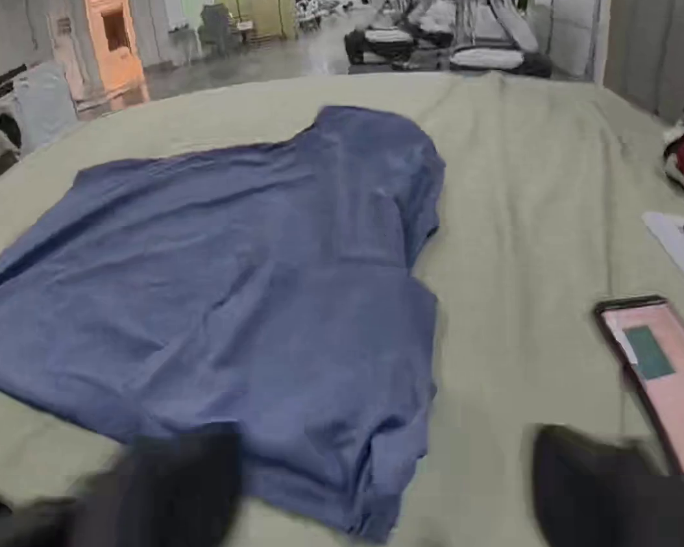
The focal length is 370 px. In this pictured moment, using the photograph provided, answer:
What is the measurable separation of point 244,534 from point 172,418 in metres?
0.073

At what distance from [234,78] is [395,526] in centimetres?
493.0

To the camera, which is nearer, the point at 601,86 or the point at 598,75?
the point at 601,86

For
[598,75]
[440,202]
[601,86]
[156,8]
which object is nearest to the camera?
[440,202]

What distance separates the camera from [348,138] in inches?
18.11

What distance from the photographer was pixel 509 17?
1.868 m

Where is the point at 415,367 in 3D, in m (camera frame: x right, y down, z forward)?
(0.042, 0.055, 0.207)

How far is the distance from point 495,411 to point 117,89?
778.0 cm

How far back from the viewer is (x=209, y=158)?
1.770 feet

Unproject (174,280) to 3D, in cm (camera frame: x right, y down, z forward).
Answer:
(-15.4, 0.7, 31.8)

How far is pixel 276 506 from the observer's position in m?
0.173

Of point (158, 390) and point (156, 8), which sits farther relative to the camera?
point (156, 8)

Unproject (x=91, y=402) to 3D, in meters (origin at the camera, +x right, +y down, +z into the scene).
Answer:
(-0.188, 0.094, 0.224)

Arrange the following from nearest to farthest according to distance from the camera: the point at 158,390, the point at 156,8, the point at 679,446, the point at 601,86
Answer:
1. the point at 679,446
2. the point at 158,390
3. the point at 601,86
4. the point at 156,8

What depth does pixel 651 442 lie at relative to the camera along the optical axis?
0.500 ft

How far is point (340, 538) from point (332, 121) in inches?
19.05

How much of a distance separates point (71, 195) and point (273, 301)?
1.692 feet

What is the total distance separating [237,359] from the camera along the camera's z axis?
0.236 m

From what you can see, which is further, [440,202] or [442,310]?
[440,202]

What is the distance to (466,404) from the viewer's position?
0.204 m

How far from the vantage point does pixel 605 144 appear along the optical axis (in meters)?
0.473

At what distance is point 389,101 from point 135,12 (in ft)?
24.954

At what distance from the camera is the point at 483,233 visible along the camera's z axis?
0.327 m
